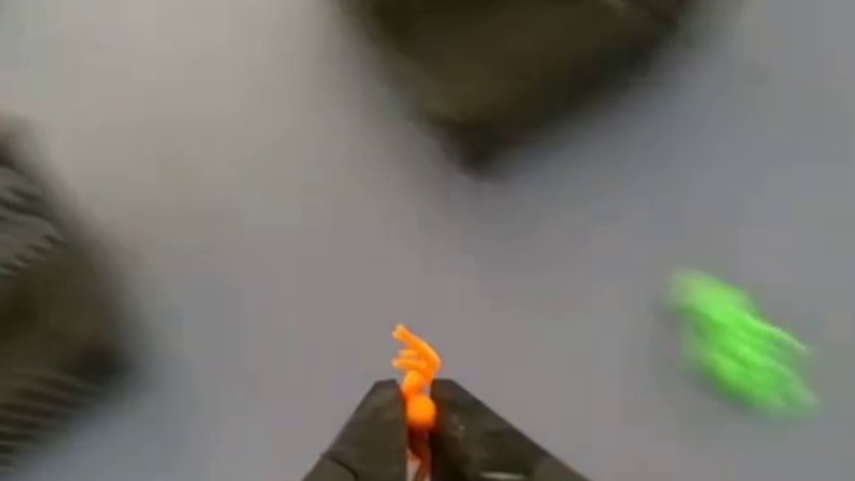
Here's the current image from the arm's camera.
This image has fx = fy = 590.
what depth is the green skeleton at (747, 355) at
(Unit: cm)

I'd estimate 15.2 centimetres.

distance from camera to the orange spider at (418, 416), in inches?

The orange spider at (418, 416) sits about 3.7 inches away.

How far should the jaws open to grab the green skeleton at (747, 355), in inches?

I'd say 0.9 inches.

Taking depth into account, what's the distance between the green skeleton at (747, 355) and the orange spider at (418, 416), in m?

They're about 0.109 metres apart.

